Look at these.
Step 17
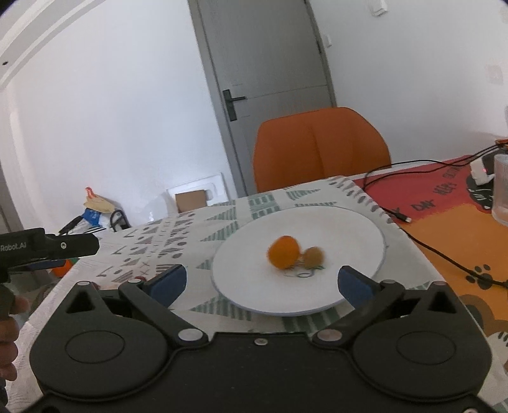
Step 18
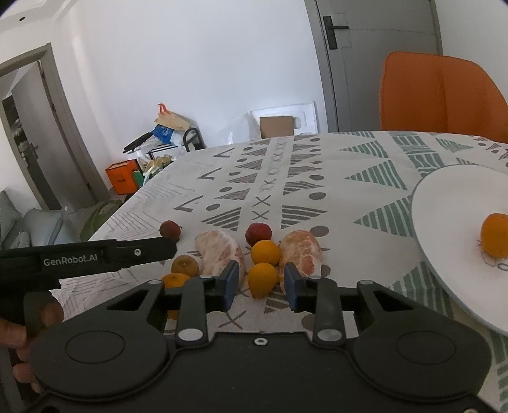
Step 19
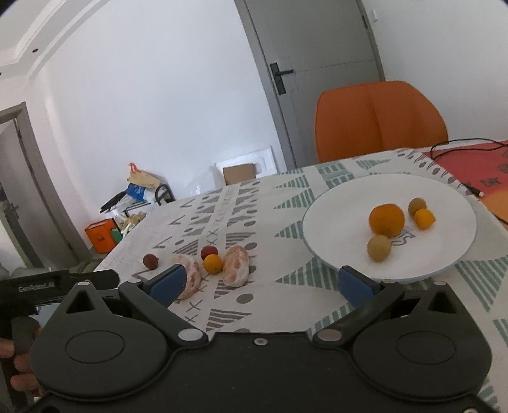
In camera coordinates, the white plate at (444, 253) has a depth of 174 millimeters.
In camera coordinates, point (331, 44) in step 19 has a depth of 1300 millimeters.
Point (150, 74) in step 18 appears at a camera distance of 1567 millimeters.
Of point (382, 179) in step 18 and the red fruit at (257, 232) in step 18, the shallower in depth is the red fruit at (257, 232) in step 18.
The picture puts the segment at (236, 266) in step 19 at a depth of 271 millimeters.
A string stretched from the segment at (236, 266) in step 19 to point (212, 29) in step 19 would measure 1749 millimeters.
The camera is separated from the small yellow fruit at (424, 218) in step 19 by 227 millimeters.
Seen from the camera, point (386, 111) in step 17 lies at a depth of 1005 millimeters.
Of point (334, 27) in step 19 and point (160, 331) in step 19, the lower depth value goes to point (160, 331) in step 19.
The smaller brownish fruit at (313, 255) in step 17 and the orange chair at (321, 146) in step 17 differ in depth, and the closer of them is the smaller brownish fruit.
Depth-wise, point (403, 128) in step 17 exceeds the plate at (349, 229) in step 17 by 618 millimeters.
